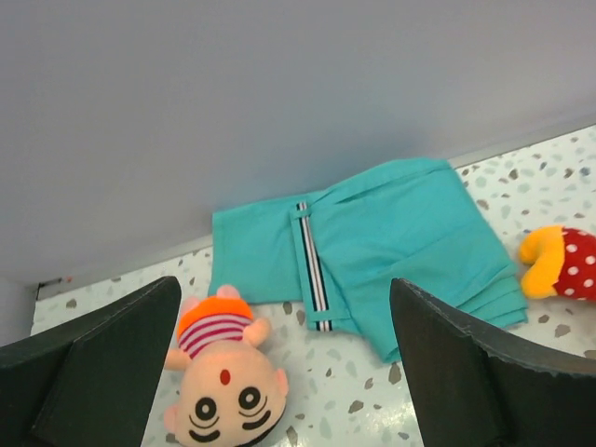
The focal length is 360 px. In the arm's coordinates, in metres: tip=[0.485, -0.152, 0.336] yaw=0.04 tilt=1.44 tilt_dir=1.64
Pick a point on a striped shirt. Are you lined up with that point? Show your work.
Striped shirt: at (216, 329)
Going straight down, the gripper lands at: (348, 405)
Error right in the picture ≈ -0.138 m
Error up in the picture ≈ 0.074 m
Picture right, in the arm's axes = (cos(yaw), sin(yaw)) = (cos(0.04), sin(0.04)) = (0.999, 0.040)
Picture up, in the arm's axes = (-sin(yaw), cos(yaw)) = (-0.040, 0.999)
Move = error right × picture right + error up × picture up = -0.138 × (0.999, 0.040) + 0.074 × (-0.040, 0.999) = (-0.141, 0.068) m
Target = tip + move = (0.485, -0.152) + (-0.141, 0.068) = (0.344, -0.084) m
Length of the move = √((-0.141)² + 0.068²) = 0.157 m
Lined up (within 0.02 m)? 0.157 ≥ 0.02, so no
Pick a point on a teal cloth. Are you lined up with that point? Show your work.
Teal cloth: at (372, 247)
Going straight down, the gripper lands at: (348, 405)
Error right in the picture ≈ 0.048 m
Error up in the picture ≈ 0.178 m
Picture right, in the arm's axes = (cos(yaw), sin(yaw)) = (cos(0.04), sin(0.04)) = (0.999, 0.040)
Picture up, in the arm's axes = (-sin(yaw), cos(yaw)) = (-0.040, 0.999)
Move = error right × picture right + error up × picture up = 0.048 × (0.999, 0.040) + 0.178 × (-0.040, 0.999) = (0.041, 0.180) m
Target = tip + move = (0.485, -0.152) + (0.041, 0.180) = (0.526, 0.028) m
Length of the move = √(0.041² + 0.180²) = 0.185 m
Lined up (within 0.02 m)? 0.185 ≥ 0.02, so no
